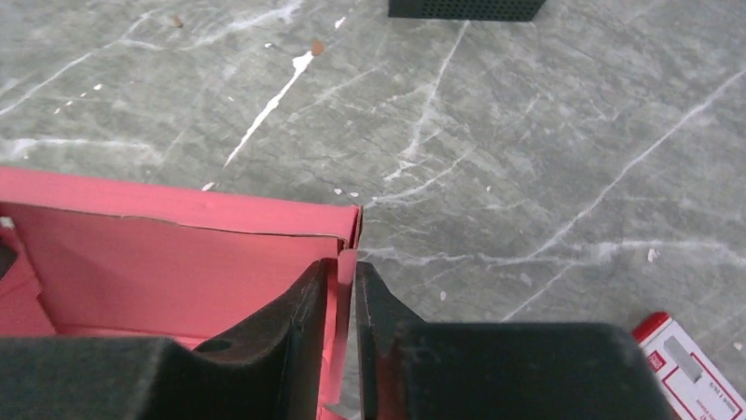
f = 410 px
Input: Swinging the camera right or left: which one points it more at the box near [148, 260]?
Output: Left.
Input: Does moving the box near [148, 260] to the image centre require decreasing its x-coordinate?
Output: No.
